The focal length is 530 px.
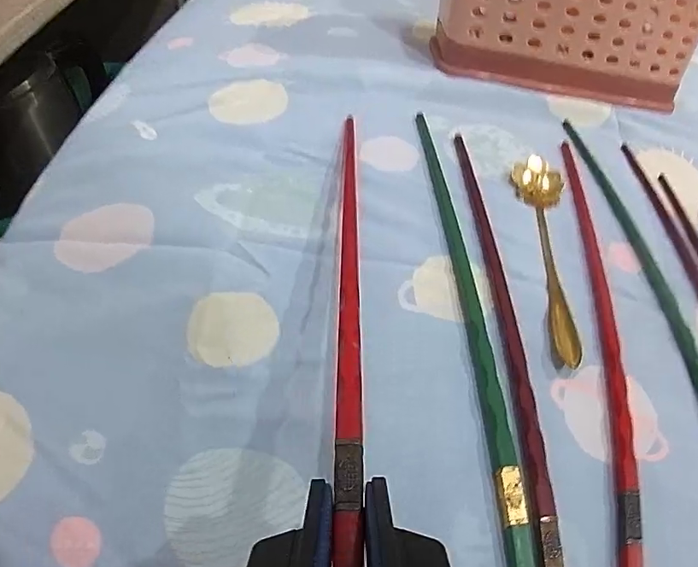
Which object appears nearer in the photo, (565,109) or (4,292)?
(4,292)

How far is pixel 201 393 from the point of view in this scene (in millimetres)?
177

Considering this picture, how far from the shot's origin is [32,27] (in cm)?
26.6

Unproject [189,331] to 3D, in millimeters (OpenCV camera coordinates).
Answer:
(-61, 17, 193)

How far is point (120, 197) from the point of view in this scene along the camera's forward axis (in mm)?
239

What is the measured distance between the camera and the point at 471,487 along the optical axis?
161 mm

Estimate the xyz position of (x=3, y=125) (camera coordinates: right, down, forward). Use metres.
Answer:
(-0.346, -0.174, 0.434)

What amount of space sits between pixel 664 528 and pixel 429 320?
0.121 metres

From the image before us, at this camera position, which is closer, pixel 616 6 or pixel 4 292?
pixel 4 292

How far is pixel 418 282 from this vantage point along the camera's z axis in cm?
21.3

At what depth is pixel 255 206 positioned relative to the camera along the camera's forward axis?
236 millimetres

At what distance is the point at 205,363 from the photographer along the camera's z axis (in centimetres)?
18.5

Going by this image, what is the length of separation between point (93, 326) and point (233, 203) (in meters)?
0.085

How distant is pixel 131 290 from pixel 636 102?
0.346 metres

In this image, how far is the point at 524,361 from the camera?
0.619 feet

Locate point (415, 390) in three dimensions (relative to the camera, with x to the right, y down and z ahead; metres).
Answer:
(0.024, 0.038, 0.182)

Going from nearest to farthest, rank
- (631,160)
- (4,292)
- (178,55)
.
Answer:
(4,292), (631,160), (178,55)

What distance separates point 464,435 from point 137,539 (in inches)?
4.55

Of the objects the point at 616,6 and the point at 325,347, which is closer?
the point at 325,347

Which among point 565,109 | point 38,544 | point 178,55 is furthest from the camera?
point 178,55

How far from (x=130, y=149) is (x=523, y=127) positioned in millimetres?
222

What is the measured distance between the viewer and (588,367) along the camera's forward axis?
19.1 cm

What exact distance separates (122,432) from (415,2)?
1.336 feet
